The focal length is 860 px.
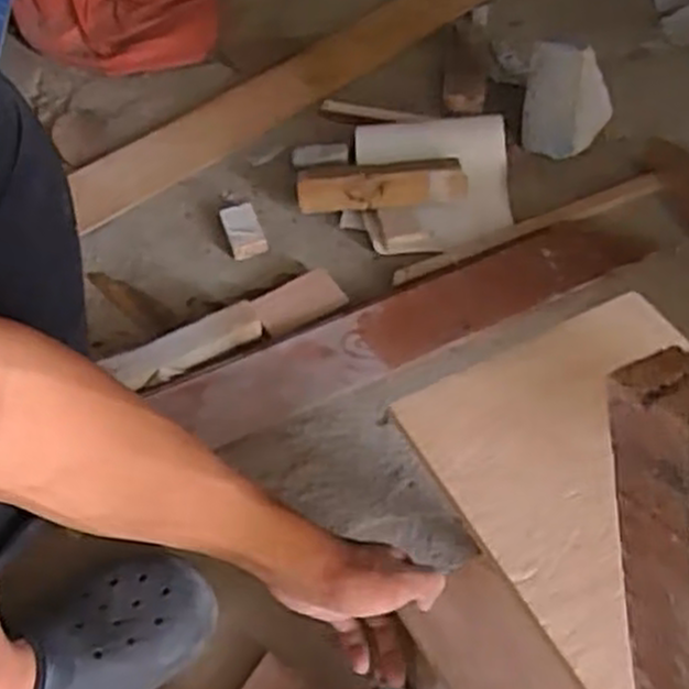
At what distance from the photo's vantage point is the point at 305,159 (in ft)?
3.433

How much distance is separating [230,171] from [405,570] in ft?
2.110

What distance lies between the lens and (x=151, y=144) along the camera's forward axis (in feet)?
3.571

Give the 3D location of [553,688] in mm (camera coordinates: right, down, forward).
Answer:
(125, 211, 558)

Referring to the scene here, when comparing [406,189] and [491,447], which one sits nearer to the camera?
[491,447]

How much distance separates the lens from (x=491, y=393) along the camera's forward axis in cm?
45.0

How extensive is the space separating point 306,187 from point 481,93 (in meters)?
0.276

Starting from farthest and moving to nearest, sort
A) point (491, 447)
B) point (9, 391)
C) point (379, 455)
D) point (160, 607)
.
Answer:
point (379, 455), point (160, 607), point (491, 447), point (9, 391)

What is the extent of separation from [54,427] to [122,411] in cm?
3.8

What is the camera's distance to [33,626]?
0.622 m

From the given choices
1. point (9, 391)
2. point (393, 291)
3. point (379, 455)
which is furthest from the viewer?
point (393, 291)

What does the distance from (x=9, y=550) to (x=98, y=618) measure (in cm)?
16.5

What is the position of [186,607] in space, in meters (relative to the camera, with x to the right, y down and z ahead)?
(-0.127, 0.205, 0.674)

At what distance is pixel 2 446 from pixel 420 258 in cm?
66.1

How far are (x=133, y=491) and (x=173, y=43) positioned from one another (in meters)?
0.931

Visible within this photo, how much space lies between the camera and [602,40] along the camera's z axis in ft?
4.010

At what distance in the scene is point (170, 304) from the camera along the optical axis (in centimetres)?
94.1

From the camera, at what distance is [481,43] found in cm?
120.5

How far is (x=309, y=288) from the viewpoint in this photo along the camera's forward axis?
36.66 inches

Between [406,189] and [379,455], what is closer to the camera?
[379,455]

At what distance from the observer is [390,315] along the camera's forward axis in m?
0.897

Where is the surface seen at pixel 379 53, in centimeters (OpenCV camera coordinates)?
(4.3, -40.8, 120.0)
